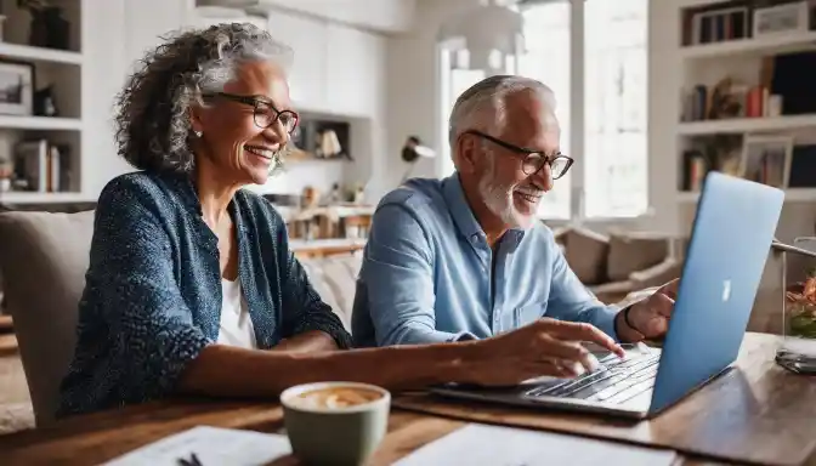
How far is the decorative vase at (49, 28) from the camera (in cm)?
464.1
